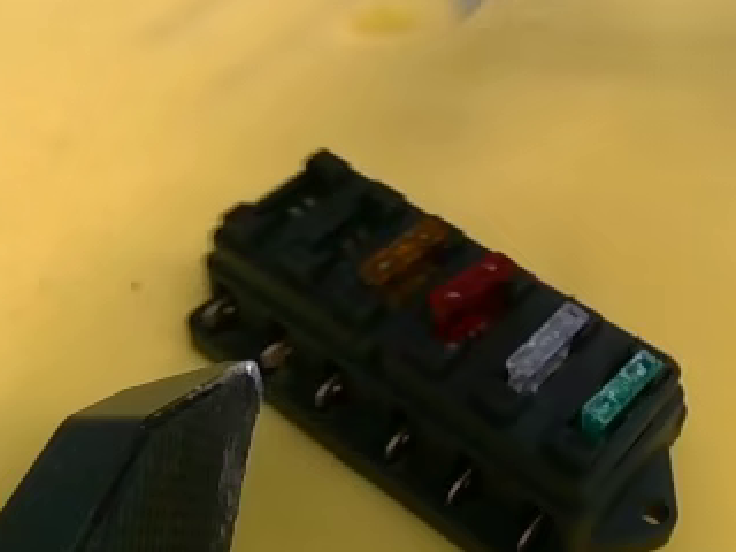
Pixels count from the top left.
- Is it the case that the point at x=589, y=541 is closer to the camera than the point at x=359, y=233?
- Yes.
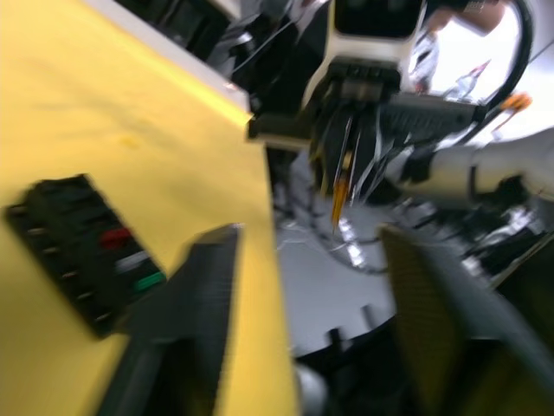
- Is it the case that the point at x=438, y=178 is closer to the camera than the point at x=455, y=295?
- No.
